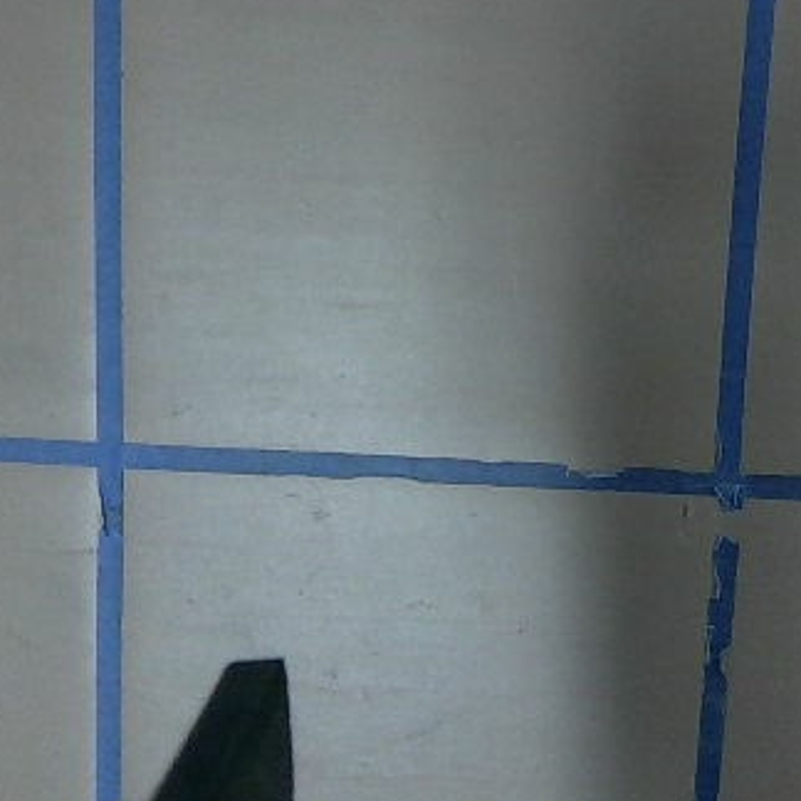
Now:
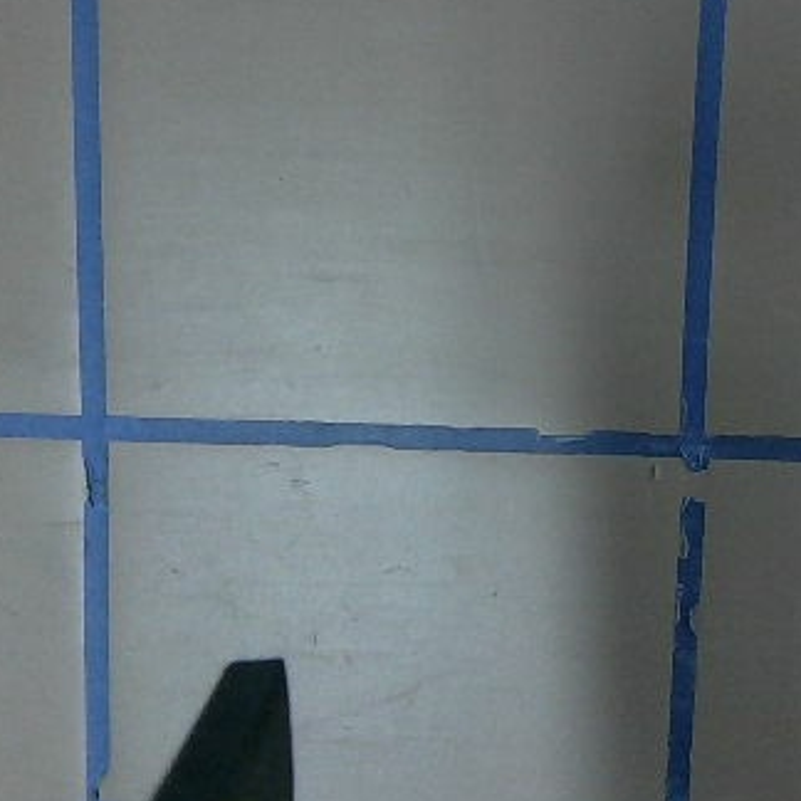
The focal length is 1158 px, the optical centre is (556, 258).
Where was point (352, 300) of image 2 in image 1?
[378, 329]
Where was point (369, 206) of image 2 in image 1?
[398, 232]
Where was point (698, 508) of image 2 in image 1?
[731, 547]
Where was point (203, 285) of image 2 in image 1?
[225, 311]
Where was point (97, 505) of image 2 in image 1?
[112, 534]
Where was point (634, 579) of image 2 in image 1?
[663, 620]
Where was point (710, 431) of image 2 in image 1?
[746, 470]
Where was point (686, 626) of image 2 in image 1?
[716, 668]
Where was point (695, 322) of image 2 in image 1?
[733, 358]
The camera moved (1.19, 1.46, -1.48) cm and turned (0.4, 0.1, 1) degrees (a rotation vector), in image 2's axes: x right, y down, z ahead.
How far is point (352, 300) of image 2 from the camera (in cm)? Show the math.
Match in image 1: (378, 329)
Lens distortion: small
Without the rotation = (378, 329) rotated by (-0.4, -0.1, -1) degrees = (377, 340)
Shift in y = 340 - 300 = 40 px
Pixels from centre = 340 - 258 = 82 px
Depth = (focal length × move down - pixels from centre × move ahead) / shift = (1158 × 1.46 - 82 × (-1.48)) / 40 = (1690.68 - (-121.36)) / 40 = 1812.04 / 40 = 45.3 cm
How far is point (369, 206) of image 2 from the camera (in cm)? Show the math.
Match in image 1: (398, 232)
Lens distortion: small
Without the rotation = (398, 232) rotated by (-0.4, -0.1, -1) degrees = (396, 243)
Shift in y = 243 - 206 = 37 px
Pixels from centre = 243 - 258 = -15 px
Depth = (focal length × move down - pixels from centre × move ahead) / shift = (1158 × 1.46 - (-15) × (-1.48)) / 37 = (1690.68 - 22.2) / 37 = 1668.48 / 37 = 45.1 cm
